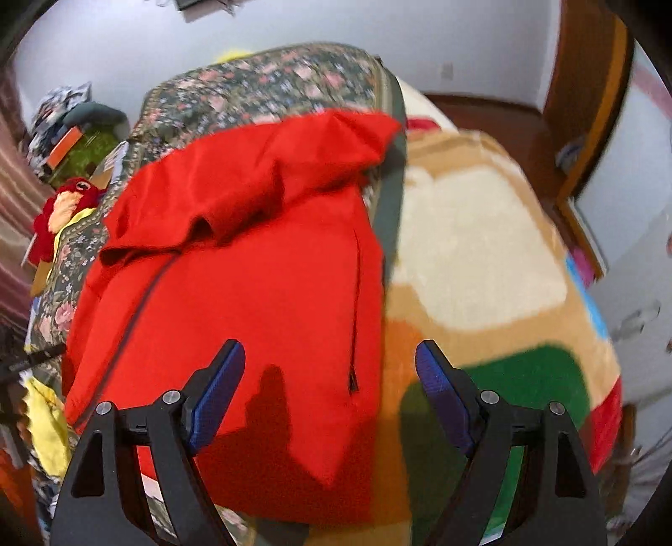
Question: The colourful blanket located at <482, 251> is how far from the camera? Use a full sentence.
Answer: Along the camera's viewing axis, the colourful blanket located at <482, 251> is 200 mm out.

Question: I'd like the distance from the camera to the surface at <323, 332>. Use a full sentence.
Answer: The distance between the camera and the surface at <323, 332> comes out to 154 mm.

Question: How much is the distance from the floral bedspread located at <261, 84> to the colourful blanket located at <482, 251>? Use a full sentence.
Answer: As the crow flies, the floral bedspread located at <261, 84> to the colourful blanket located at <482, 251> is 577 mm.

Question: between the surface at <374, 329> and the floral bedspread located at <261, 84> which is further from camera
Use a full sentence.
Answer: Of the surface at <374, 329> and the floral bedspread located at <261, 84>, the camera is farther from the floral bedspread located at <261, 84>.

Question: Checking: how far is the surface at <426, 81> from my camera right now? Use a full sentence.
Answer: The distance from the camera to the surface at <426, 81> is 1151 mm.

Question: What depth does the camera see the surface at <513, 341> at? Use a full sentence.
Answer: The range from the camera to the surface at <513, 341> is 152 mm.

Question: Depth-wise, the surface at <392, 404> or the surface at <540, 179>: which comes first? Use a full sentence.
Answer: Of the surface at <392, 404> and the surface at <540, 179>, the camera is closer to the surface at <392, 404>.

